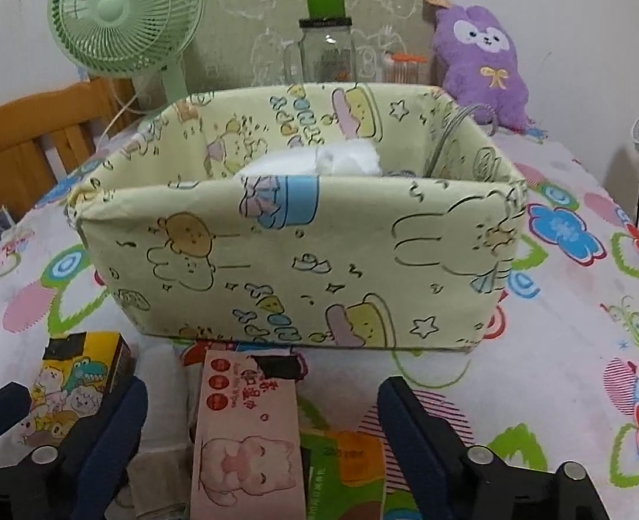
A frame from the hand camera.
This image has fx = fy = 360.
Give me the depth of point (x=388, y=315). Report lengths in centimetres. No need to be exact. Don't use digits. Sixteen centimetres
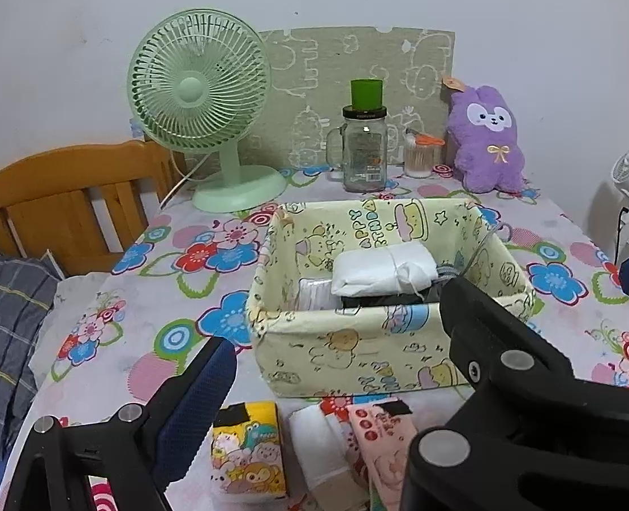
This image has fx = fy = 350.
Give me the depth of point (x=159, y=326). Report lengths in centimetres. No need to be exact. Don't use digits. Thirty-five centimetres
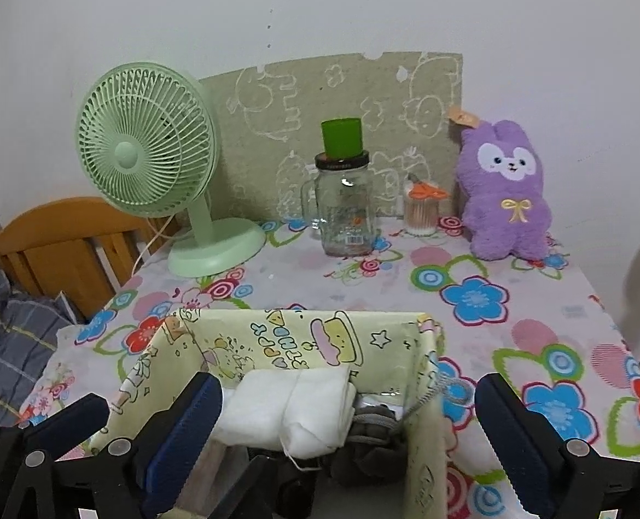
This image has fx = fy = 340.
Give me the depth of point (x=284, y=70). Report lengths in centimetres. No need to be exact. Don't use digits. Forty-eight centimetres
